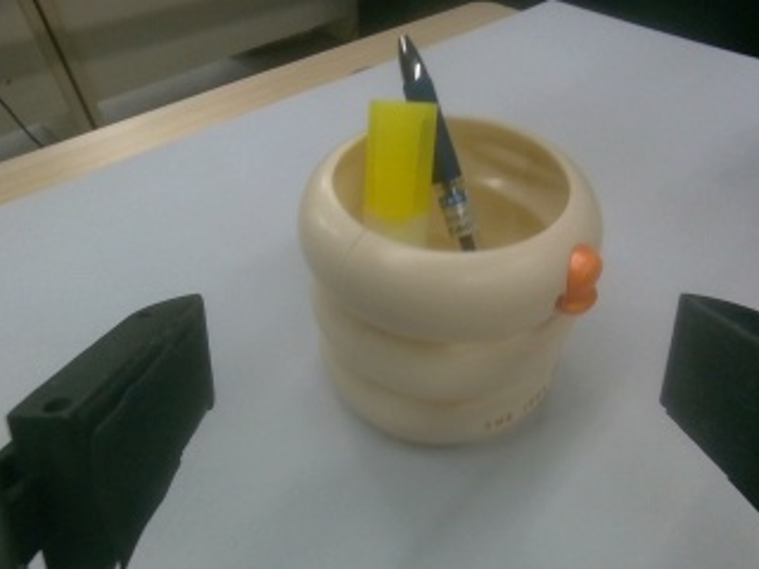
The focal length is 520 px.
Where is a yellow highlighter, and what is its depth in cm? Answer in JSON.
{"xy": [404, 122], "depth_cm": 17.5}
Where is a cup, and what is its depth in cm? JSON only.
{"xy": [444, 321], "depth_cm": 14.9}
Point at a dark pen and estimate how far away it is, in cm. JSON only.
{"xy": [421, 91], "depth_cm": 18.6}
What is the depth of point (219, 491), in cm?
19.8
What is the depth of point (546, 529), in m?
0.19
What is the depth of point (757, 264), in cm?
28.0
